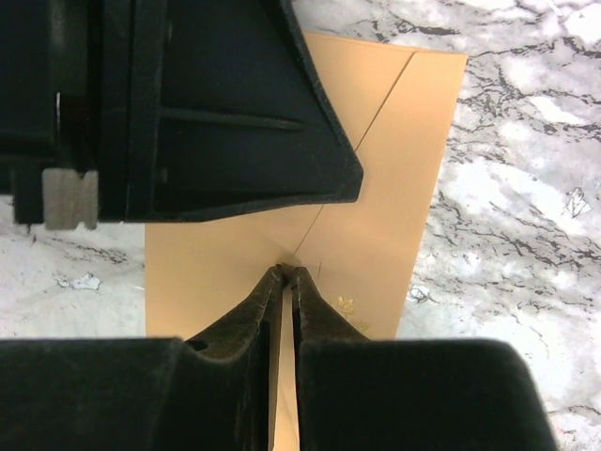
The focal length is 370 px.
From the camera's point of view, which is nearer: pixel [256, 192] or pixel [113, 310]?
pixel [256, 192]

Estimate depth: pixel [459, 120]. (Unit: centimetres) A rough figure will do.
roughly 13 cm

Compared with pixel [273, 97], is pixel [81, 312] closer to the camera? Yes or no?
no

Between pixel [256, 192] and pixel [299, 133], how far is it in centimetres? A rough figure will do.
roughly 2 cm

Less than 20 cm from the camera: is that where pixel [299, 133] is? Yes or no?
yes

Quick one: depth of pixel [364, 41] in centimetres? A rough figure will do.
roughly 12 cm

